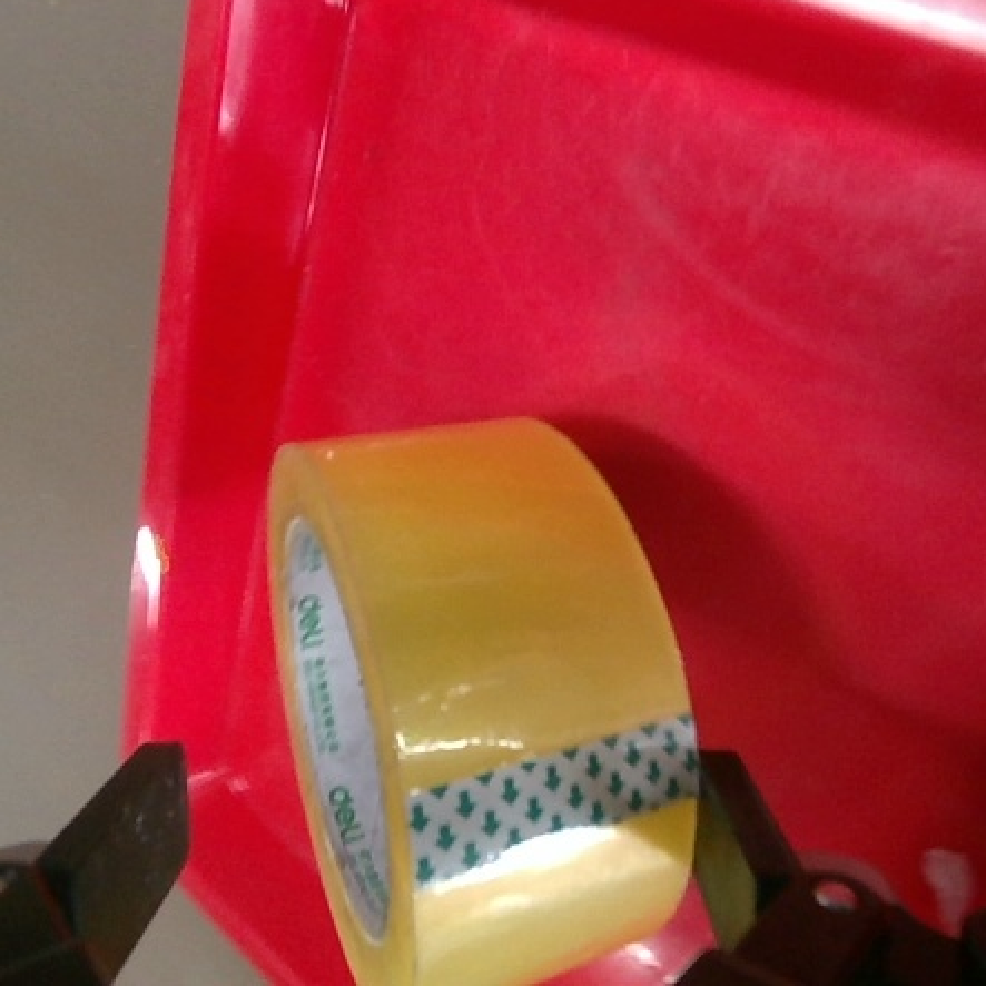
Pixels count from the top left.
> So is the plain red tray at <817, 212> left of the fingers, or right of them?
My answer: right.
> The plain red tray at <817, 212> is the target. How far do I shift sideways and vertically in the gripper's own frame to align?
It's 68 millimetres right and 104 millimetres up.
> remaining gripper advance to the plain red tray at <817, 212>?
About 5 millimetres along the axis.
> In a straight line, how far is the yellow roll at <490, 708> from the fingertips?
About 44 millimetres straight-line.
